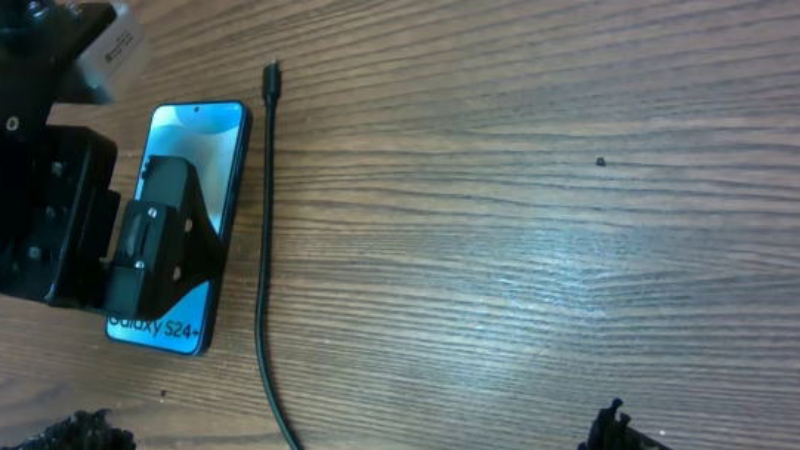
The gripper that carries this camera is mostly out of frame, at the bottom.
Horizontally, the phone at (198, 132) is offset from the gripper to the left.
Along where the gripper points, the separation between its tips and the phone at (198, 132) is 24 cm.
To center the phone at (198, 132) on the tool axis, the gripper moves 10 cm left and 2 cm up.
